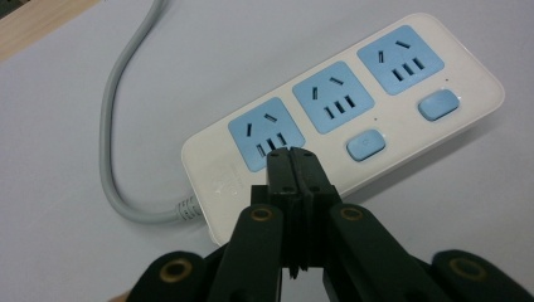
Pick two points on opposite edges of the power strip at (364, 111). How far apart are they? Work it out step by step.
Physical size ≈ 16.5 cm
Endpoints: (200, 203), (468, 54)
Size in pixels = √((468 − 200)² + (203 − 54)²) = 307 px
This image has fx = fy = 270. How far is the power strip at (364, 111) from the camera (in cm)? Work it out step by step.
Depth = focal length × physical size / size in pixels = 270 × 16.5 / 307 = 14.5 cm
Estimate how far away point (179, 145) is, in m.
0.20
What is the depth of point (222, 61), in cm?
21.1
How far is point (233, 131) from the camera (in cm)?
15.7
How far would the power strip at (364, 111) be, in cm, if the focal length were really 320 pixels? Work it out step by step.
Depth = focal length × physical size / size in pixels = 320 × 16.5 / 307 = 17.2 cm
